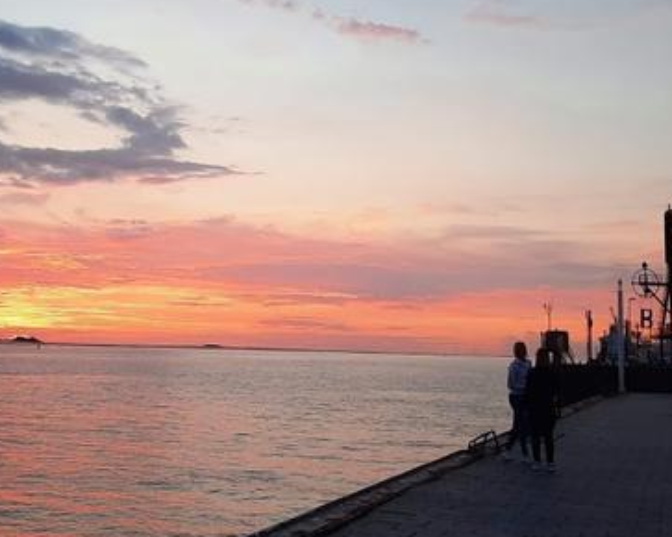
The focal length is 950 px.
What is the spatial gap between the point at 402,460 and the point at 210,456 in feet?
18.3

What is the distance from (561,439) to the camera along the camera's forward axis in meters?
20.1

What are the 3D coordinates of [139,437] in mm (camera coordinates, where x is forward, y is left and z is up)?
(33555, 6996, -6047)

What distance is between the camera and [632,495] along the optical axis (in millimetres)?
13280

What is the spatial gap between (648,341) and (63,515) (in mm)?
54318

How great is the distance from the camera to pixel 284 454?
29.1 metres

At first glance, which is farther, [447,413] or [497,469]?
[447,413]

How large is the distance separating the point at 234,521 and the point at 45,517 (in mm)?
3576

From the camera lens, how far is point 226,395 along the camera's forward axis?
229ft

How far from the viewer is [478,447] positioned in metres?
17.2

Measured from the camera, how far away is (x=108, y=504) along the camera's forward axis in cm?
1912

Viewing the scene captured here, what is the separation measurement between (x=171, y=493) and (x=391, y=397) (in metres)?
56.2

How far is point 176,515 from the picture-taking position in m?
18.0

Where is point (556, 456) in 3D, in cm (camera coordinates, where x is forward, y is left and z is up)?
(1719, -372, -322)

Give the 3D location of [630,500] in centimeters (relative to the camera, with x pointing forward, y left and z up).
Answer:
(1282, -366, -293)

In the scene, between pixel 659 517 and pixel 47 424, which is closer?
pixel 659 517

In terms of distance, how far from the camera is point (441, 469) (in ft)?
48.2

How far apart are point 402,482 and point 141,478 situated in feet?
37.3

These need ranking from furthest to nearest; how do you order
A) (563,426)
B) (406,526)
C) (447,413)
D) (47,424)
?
1. (447,413)
2. (47,424)
3. (563,426)
4. (406,526)

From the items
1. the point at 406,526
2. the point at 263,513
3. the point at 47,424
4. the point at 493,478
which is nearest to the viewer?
the point at 406,526

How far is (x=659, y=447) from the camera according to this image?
19517 millimetres

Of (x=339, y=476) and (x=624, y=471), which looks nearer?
(x=624, y=471)

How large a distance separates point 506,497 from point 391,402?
54.7m
